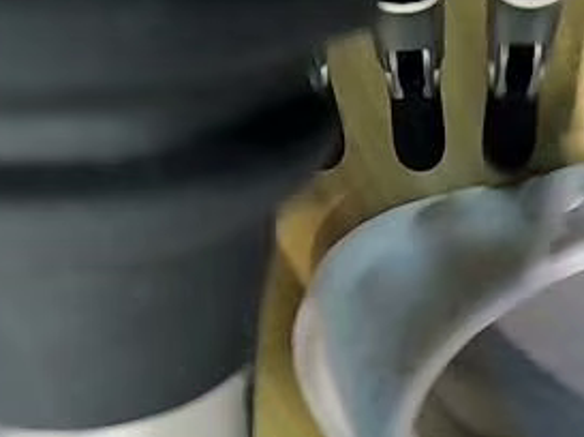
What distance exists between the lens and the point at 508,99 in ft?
0.46

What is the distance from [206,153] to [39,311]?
0.02 metres

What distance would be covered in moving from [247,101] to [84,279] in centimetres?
1.9

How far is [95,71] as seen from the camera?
0.05 meters

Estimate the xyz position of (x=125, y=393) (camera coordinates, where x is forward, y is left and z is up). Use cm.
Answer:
(6.3, 1.5, -1.6)

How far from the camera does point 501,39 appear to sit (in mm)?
130

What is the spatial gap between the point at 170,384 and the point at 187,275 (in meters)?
0.01

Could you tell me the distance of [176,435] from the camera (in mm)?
67

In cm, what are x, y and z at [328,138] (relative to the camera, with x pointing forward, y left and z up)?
(6.2, -0.3, 0.7)

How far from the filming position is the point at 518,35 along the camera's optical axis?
12.7 cm

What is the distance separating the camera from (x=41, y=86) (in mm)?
48

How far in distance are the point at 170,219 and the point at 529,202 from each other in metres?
0.09

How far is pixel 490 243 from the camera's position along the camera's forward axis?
128mm

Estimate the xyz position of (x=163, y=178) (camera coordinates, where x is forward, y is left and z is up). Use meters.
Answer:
(0.052, 0.009, 0.003)

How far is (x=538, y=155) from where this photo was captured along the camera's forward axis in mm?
146

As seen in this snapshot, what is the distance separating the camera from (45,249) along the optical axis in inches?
2.07
